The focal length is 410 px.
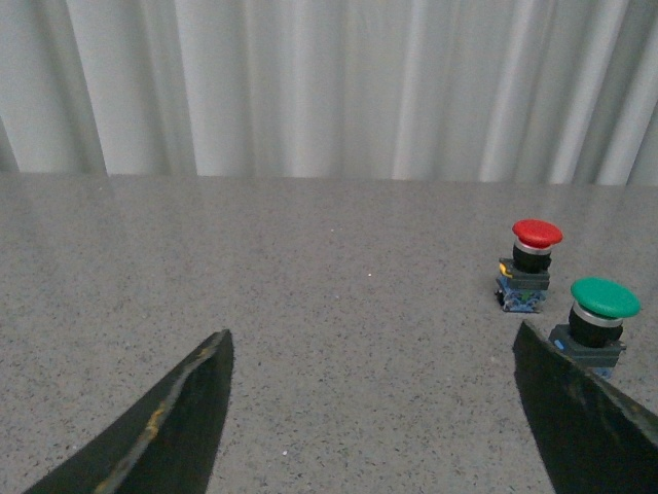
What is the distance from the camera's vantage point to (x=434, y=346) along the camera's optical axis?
0.324m

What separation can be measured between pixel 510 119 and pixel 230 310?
0.510 m

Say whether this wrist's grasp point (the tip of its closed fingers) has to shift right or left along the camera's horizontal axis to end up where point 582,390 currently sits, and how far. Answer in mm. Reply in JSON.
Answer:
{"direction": "right", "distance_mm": 39}

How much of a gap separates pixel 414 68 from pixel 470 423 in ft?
1.628

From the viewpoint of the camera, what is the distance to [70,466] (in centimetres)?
6.0

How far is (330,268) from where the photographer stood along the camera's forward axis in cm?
42.5

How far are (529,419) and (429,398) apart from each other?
0.197 metres

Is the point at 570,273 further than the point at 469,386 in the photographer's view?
Yes

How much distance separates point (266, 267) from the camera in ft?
1.400

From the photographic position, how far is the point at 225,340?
0.092 meters

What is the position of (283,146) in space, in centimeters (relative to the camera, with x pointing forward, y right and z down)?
(66.1, -7.3, -17.1)

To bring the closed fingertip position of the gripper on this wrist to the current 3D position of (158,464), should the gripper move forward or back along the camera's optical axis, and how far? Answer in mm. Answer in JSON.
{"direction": "back", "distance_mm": 37}

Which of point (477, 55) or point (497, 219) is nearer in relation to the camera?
point (497, 219)

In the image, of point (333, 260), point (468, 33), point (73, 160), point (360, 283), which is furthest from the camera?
point (73, 160)

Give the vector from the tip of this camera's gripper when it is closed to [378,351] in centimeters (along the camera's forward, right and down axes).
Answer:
(21.7, 3.0, 5.5)

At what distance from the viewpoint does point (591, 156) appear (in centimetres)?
65.9

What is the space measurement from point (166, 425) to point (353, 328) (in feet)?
0.921

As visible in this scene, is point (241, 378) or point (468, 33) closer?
point (241, 378)

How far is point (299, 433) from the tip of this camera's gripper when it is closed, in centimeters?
17.9

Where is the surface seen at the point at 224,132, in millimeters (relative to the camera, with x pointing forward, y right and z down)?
(650, -165, -192)

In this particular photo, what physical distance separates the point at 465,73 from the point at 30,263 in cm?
61.2

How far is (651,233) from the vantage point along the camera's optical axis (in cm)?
50.0

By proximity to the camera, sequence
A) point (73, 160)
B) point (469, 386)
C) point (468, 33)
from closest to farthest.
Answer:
point (469, 386) → point (468, 33) → point (73, 160)

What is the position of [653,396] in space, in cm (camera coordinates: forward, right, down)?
(28.1, 22.4, 9.9)

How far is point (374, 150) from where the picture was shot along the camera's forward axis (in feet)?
2.157

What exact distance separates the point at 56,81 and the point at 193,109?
8.92 inches

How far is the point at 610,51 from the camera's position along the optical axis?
56.9 centimetres
